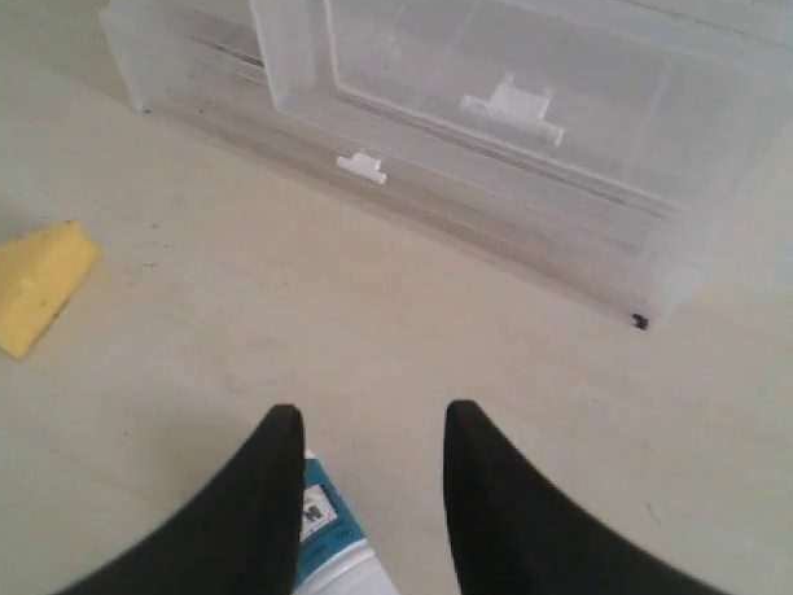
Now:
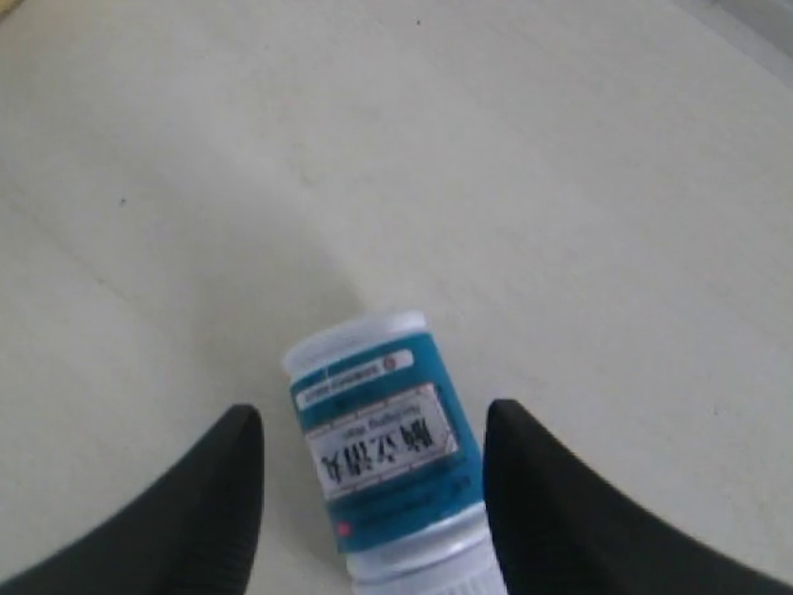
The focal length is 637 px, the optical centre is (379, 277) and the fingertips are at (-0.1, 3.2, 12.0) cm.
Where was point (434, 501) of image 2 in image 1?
[328, 546]
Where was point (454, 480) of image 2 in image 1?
[338, 533]
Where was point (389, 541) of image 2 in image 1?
[308, 575]
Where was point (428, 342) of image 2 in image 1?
[313, 463]
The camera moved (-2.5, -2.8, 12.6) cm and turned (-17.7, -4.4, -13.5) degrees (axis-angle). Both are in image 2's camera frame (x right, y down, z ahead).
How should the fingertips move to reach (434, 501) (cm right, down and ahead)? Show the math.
In image 1: (328, 546)
Lens distortion: small
Corrected for the turn = (328, 546) rotated by (17.7, 4.4, 13.5) degrees = (344, 324)
Parallax in y = 324 - 501 = -177 px
Pixels from centre = 324 - 277 = 47 px
Depth = (focal length * move down - pixels from centre * move ahead) / parallax = (637 * (-2.8) - 47 * 12.6) / (-177) = (-1783.6 - 592.2) / (-177) = -2375.8 / (-177) = 13.4 cm
Right of the camera = (x - centre x) * depth / focal length = (434 - 379) * 13.4 / 637 = 1.2 cm
Down from the camera = (y - centre y) * depth / focal length = (501 - 277) * 13.4 / 637 = 4.7 cm
Offset = (right, down, depth) - fingertips = (1.2, 4.7, 13.4) - (-0.1, 3.2, 12.0) = (1.3, 1.5, 1.4) cm
Between the fingers? no
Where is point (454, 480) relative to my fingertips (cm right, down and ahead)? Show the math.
In image 1: (338, 533)
Lens distortion: small
Corrected for the turn = (338, 533) rotated by (17.7, 4.4, 13.5) degrees = (356, 315)
Parallax in y = 315 - 480 = -165 px
Pixels from centre = 315 - 277 = 38 px
Depth = (focal length * move down - pixels from centre * move ahead) / parallax = (637 * (-2.8) - 38 * 12.6) / (-165) = (-1783.6 - 478.8) / (-165) = -2262.4 / (-165) = 13.7 cm
Right of the camera = (x - centre x) * depth / focal length = (454 - 379) * 13.7 / 637 = 1.6 cm
Down from the camera = (y - centre y) * depth / focal length = (480 - 277) * 13.7 / 637 = 4.4 cm
Offset = (right, down, depth) - fingertips = (1.6, 4.4, 13.7) - (-0.1, 3.2, 12.0) = (1.7, 1.2, 1.7) cm
Between the fingers? maybe
